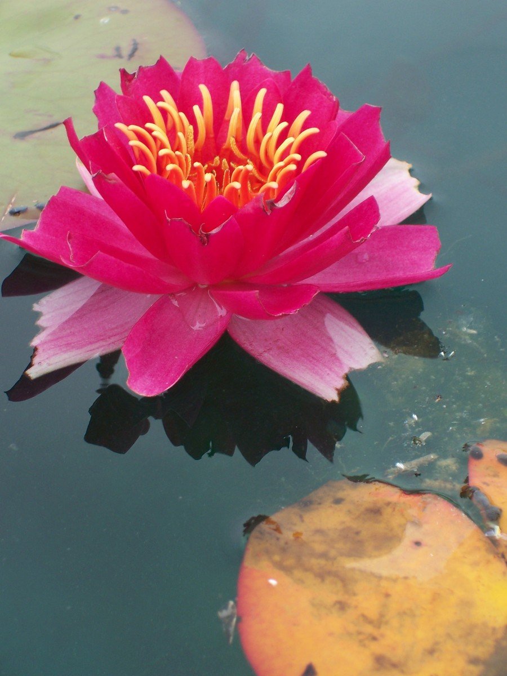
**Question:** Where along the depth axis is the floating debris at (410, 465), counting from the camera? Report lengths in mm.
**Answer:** 271 mm

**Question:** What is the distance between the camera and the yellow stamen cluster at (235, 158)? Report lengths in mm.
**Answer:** 306 mm

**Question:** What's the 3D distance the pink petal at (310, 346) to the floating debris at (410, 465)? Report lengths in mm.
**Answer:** 47 mm

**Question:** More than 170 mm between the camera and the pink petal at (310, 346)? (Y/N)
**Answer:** Y

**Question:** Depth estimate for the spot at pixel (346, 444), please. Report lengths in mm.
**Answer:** 277 mm

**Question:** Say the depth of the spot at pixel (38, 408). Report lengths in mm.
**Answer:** 287 mm

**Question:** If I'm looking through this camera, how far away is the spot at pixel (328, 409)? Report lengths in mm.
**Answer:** 286 mm

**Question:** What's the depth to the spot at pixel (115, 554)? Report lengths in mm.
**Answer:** 258 mm

